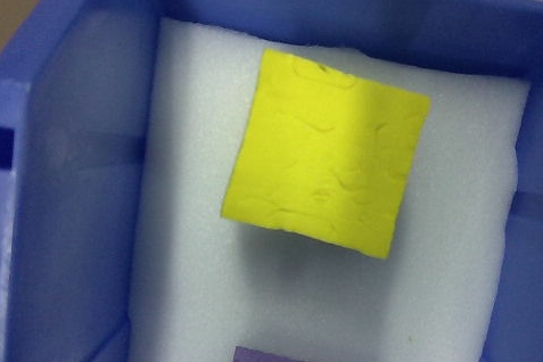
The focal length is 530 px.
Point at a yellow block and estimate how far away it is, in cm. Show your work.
Position in the image: (326, 154)
Edge pixels: (245, 132), (407, 176)
Span in the image = sqrt((407 - 245)^2 + (176 - 132)^2) = 168 px
True span ≈ 5.7 cm
Depth = focal length * true span / span in the image = 530 * 5.7 / 168 = 18.0 cm
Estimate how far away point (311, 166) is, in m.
0.180
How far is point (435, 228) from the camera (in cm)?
24.9
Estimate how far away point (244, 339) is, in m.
0.246
